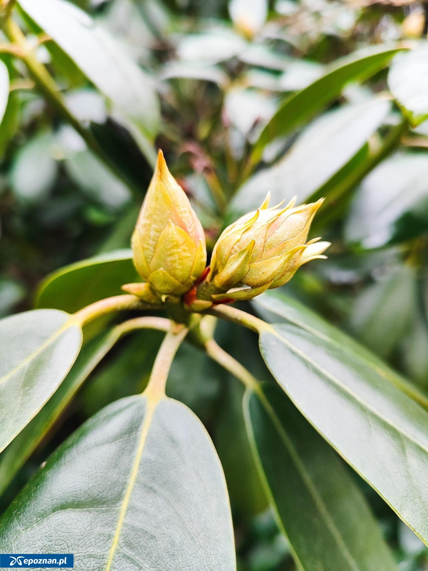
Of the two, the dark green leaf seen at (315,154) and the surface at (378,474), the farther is the dark green leaf seen at (315,154).
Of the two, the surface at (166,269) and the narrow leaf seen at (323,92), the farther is the narrow leaf seen at (323,92).
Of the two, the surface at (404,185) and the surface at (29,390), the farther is the surface at (404,185).
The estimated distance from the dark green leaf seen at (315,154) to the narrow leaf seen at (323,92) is 3 centimeters.
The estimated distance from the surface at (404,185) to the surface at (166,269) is 15 centimeters.
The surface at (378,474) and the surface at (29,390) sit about 10 centimeters from each other.
